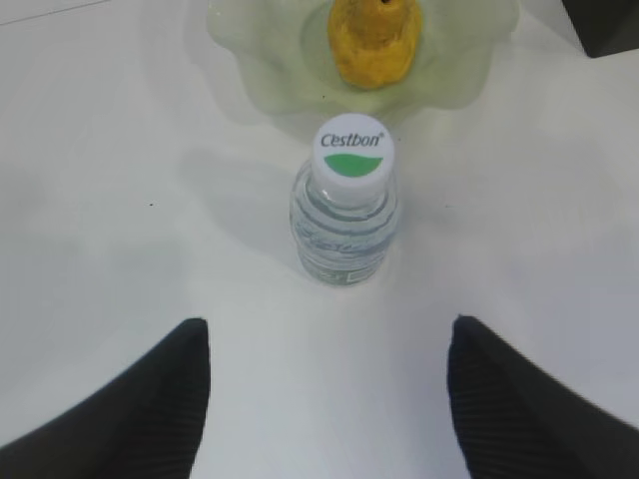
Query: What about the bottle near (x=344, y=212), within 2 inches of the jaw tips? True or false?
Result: false
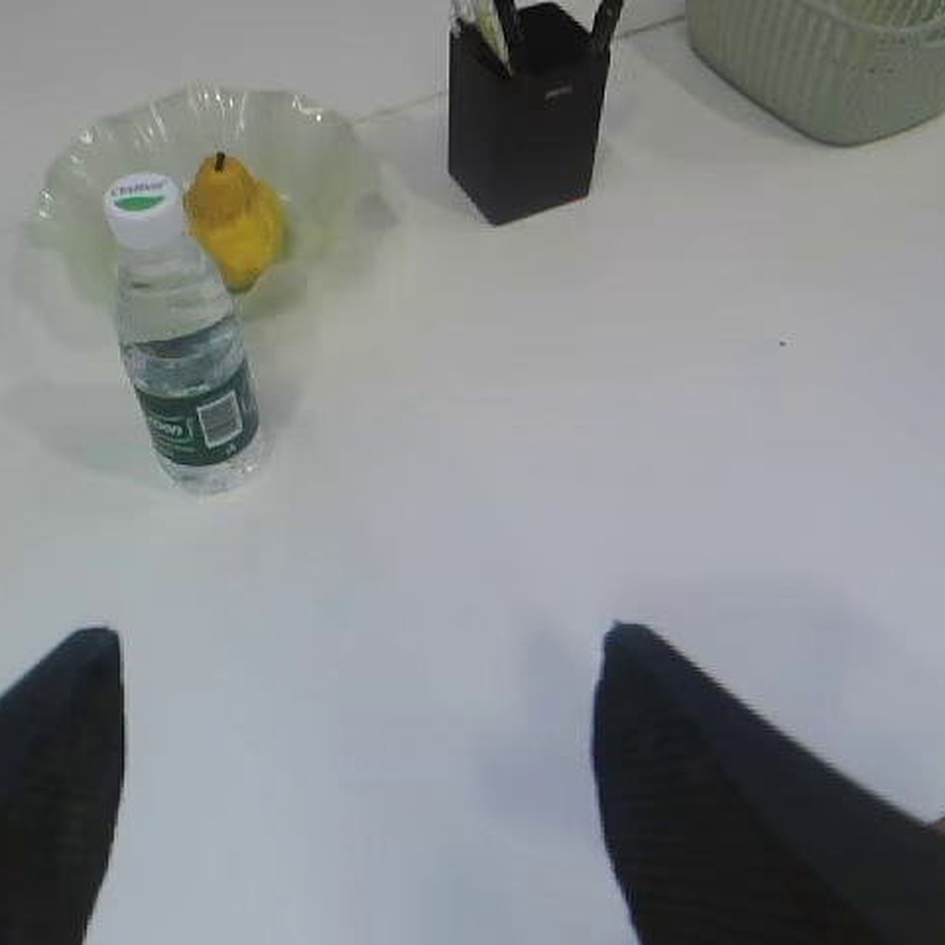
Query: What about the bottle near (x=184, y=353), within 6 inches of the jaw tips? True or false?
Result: false
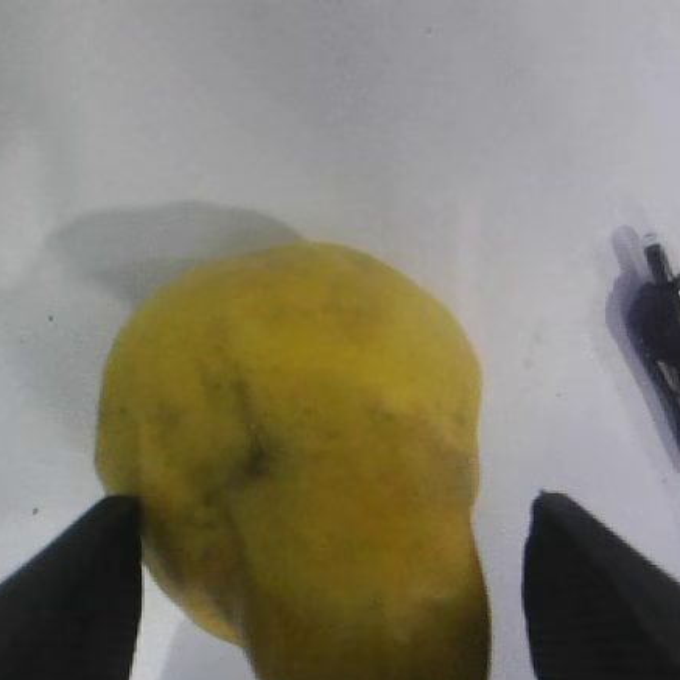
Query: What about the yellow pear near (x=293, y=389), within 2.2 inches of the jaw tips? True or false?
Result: true
